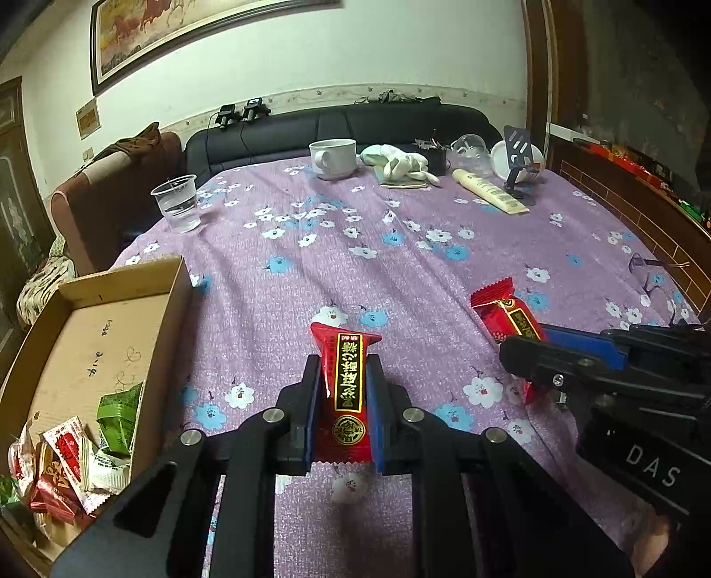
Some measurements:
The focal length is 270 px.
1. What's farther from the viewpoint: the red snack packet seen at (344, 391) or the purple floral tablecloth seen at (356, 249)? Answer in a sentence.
The purple floral tablecloth sits farther back.
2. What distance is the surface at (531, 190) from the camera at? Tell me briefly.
Estimated at 401 millimeters.
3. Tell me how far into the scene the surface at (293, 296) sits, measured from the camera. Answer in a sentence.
That's 226 millimeters.
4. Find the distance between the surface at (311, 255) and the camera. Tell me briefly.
About 268 millimeters.
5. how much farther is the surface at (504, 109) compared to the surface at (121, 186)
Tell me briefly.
Approximately 311 millimeters.
